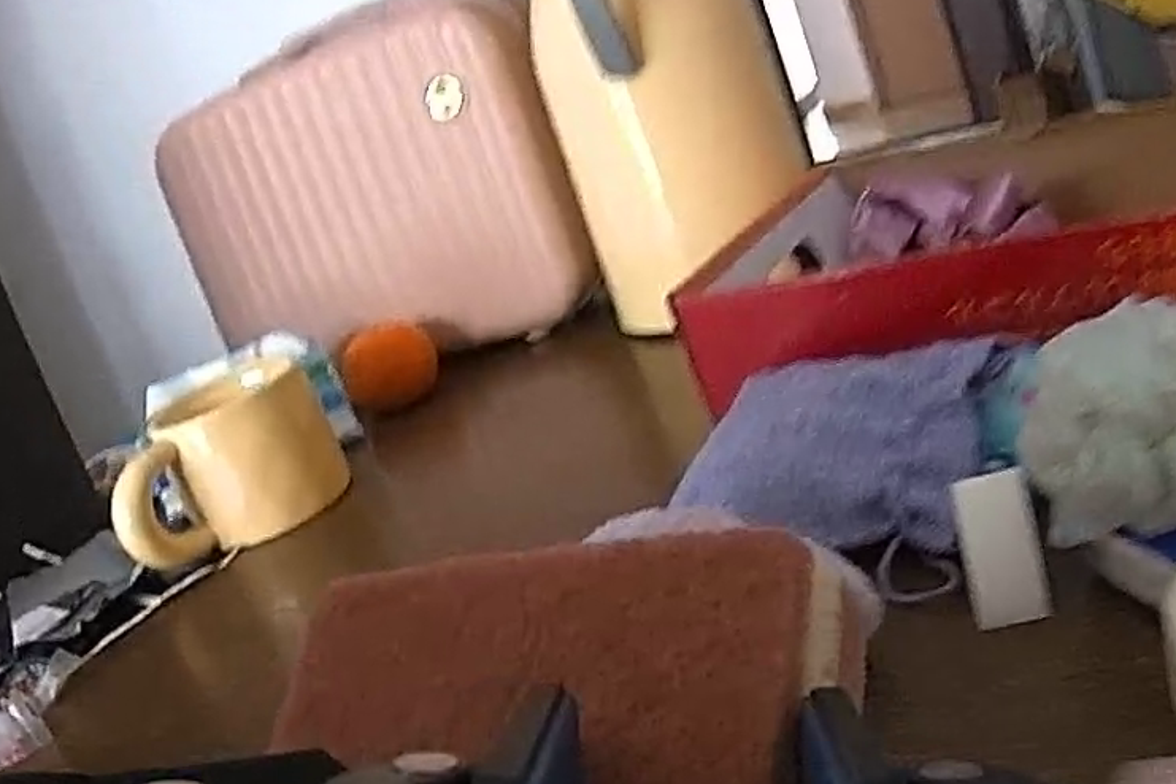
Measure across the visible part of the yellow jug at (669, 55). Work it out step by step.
Actual size ≈ 13.3 cm
Edges: (545, 98), (763, 24)
Size in pixels = √((763 − 545)² + (98 − 24)²) = 230 px
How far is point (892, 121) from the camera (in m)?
4.987
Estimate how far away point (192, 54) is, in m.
3.077
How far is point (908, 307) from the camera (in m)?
0.441
